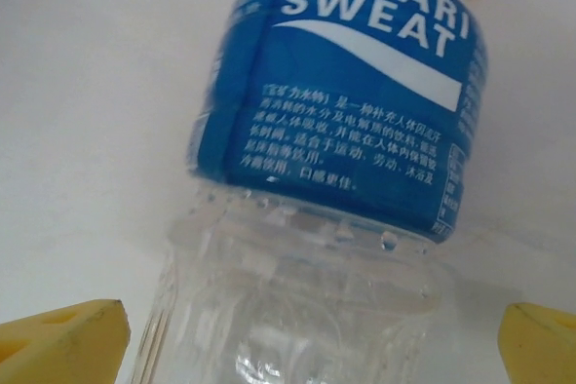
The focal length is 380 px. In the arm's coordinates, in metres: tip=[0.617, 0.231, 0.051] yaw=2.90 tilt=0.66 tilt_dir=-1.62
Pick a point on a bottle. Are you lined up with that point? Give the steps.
Bottle: at (296, 299)
Going straight down, the gripper lands at: (320, 310)
Gap right in the picture ≈ -0.007 m
Gap up in the picture ≈ 0.002 m
Picture right, in the arm's axes = (cos(yaw), sin(yaw)) = (cos(2.90), sin(2.90)) = (-0.971, 0.239)
Picture up, in the arm's axes = (-sin(yaw), cos(yaw)) = (-0.239, -0.971)
Move = gap right × picture right + gap up × picture up = -0.007 × (-0.971, 0.239) + 0.002 × (-0.239, -0.971) = (0.006, -0.004) m
New position = tip + move = (0.617, 0.231) + (0.006, -0.004) = (0.623, 0.227) m
Length of the move = √(0.006² + (-0.004)²) = 0.007 m
Lined up (within 0.02 m)? 0.007 < 0.02, so yes
